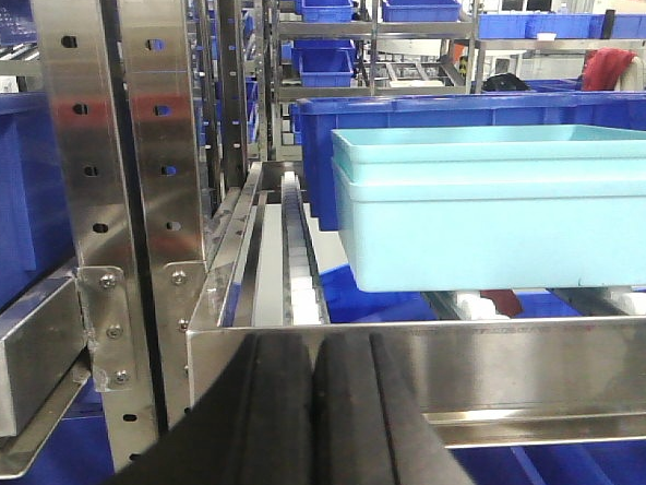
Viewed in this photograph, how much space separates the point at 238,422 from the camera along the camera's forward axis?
78 millimetres

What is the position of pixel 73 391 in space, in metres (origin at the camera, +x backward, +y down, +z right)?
(-0.460, 0.126, -0.212)

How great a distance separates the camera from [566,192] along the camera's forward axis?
45.7 centimetres

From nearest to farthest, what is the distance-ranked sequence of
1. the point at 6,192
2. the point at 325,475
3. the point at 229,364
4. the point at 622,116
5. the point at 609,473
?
1. the point at 325,475
2. the point at 229,364
3. the point at 6,192
4. the point at 622,116
5. the point at 609,473

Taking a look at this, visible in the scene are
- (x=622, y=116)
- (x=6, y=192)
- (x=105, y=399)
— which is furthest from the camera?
(x=622, y=116)

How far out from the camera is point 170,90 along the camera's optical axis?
40.0 cm

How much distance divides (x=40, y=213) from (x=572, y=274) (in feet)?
1.554

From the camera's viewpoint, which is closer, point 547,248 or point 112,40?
point 112,40

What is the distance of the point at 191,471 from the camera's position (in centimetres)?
6.8

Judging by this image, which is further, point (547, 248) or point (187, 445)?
point (547, 248)

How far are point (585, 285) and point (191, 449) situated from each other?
1.589 ft

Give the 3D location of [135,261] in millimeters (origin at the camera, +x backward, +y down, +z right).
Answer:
(-450, 16, -157)

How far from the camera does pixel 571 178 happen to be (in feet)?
1.499

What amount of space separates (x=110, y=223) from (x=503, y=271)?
0.335 meters

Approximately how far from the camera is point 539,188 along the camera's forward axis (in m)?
0.455

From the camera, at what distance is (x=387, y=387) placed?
0.089 metres

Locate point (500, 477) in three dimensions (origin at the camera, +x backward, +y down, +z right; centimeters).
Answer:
(-89.4, 37.3, 28.1)

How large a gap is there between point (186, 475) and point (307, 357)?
1.29 inches

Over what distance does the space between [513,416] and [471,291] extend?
0.120m

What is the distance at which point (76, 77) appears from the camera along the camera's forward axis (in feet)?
1.260

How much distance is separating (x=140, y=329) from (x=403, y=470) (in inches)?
17.36

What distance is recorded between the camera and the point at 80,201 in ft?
1.389

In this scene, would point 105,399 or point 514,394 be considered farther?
point 105,399
